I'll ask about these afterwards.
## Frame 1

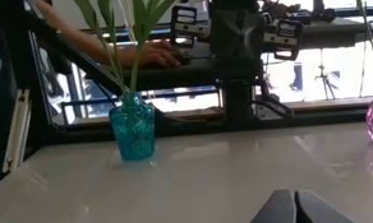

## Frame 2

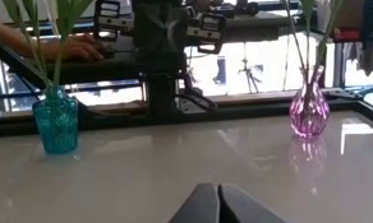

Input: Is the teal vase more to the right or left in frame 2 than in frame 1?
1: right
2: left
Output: 2
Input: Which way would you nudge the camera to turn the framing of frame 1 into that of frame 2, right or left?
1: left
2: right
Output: 2
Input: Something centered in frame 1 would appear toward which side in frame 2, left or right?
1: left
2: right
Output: 1
